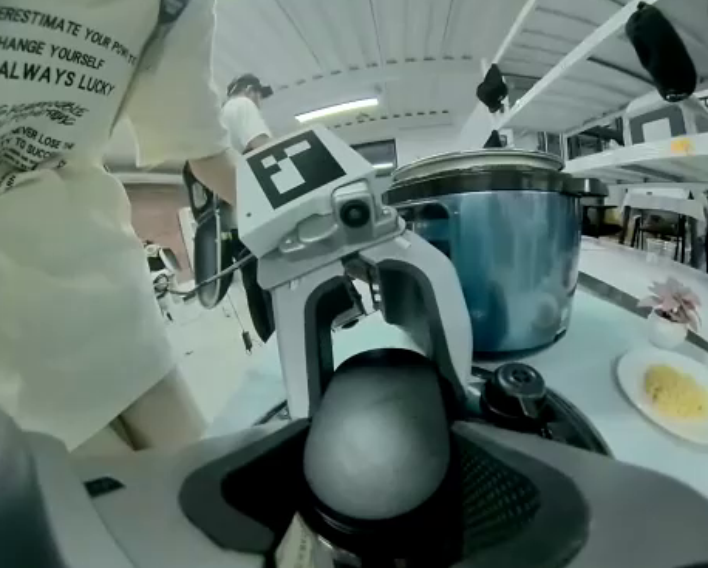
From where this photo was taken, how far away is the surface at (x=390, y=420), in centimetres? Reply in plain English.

The distance between the lens and the surface at (x=390, y=420) is 7.7 centimetres.

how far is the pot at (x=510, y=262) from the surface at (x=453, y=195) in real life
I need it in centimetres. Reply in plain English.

Straight-line distance, the surface at (x=453, y=195) to the pot at (x=510, y=262): 7.6 centimetres.

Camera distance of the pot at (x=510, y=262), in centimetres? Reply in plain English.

The distance from the camera to the pot at (x=510, y=262) is 17.6 centimetres.

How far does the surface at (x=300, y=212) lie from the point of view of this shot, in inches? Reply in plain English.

Looking through the camera, the surface at (x=300, y=212) is about 5.7 inches away.

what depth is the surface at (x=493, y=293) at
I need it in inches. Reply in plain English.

The camera is separated from the surface at (x=493, y=293) by 7.3 inches.

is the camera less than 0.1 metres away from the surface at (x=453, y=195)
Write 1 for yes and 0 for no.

0

